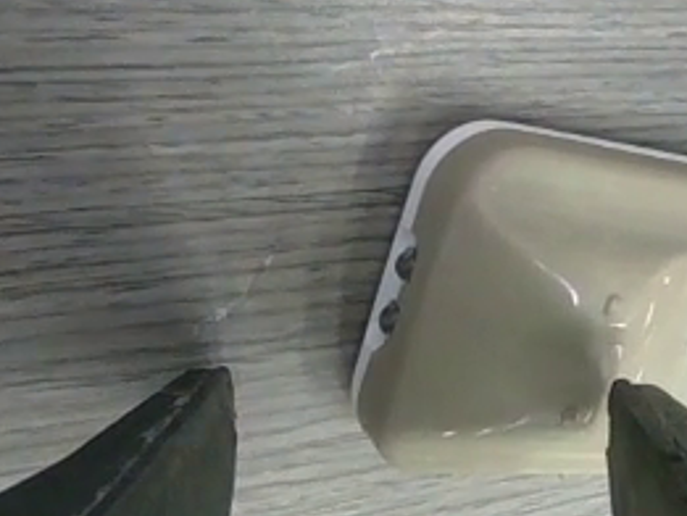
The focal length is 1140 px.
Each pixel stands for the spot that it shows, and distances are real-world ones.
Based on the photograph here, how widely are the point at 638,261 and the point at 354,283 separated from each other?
0.127 feet

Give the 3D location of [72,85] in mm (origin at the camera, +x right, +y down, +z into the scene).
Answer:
(-30, -19, 130)

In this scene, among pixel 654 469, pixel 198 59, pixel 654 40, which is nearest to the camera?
pixel 654 469

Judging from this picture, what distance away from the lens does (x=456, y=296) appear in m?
0.15

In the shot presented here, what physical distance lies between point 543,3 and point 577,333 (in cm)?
4.4

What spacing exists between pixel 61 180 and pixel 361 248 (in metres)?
0.04

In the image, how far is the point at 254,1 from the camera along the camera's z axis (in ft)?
0.44

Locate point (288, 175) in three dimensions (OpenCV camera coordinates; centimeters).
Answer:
(-0.7, -1.0, 14.5)

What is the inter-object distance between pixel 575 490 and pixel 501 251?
6.5cm

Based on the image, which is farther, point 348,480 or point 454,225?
point 348,480

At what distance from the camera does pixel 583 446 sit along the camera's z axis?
160 mm

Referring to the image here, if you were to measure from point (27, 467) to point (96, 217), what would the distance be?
36 mm

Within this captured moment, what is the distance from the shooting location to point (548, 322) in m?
0.15

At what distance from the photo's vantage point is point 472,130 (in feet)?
0.49

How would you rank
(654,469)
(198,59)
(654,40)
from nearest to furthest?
(654,469) → (198,59) → (654,40)

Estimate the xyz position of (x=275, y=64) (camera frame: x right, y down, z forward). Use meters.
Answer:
(-0.008, -0.023, 0.138)

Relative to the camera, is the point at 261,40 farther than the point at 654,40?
No

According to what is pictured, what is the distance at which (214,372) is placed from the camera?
0.15 meters

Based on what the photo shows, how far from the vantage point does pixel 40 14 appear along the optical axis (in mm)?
126

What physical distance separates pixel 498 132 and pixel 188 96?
0.133ft

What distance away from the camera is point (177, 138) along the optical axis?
0.451 ft

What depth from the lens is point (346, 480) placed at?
0.563 ft

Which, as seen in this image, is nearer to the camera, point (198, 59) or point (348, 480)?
point (198, 59)
